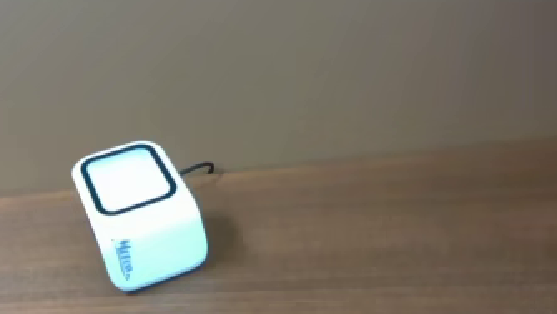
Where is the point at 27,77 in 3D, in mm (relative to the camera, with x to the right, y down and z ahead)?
(-290, -94, 592)

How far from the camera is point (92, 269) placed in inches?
18.50

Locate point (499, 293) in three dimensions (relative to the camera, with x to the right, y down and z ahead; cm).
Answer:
(14.9, 9.5, 39.5)

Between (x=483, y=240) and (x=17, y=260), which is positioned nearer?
(x=483, y=240)

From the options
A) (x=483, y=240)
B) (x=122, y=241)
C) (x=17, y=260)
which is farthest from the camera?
(x=17, y=260)

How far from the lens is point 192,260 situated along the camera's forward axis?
1.482 feet

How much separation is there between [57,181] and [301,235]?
0.339m

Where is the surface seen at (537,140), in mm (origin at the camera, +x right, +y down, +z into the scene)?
(265, -15, 615)

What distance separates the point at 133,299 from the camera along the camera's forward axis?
0.424 metres

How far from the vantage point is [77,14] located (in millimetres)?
564

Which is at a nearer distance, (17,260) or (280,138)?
(17,260)

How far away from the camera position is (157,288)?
43.6 cm

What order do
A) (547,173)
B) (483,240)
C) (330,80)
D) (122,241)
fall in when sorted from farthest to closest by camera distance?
(330,80)
(547,173)
(483,240)
(122,241)

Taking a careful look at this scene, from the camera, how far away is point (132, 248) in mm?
424

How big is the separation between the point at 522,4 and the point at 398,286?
316mm

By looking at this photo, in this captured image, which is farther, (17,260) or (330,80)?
(330,80)

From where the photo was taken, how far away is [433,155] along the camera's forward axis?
2.005 feet

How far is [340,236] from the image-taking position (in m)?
0.483

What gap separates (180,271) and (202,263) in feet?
0.073

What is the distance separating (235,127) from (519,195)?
0.287 meters

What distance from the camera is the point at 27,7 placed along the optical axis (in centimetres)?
56.0

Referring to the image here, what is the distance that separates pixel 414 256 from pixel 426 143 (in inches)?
8.20

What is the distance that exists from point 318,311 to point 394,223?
0.135m
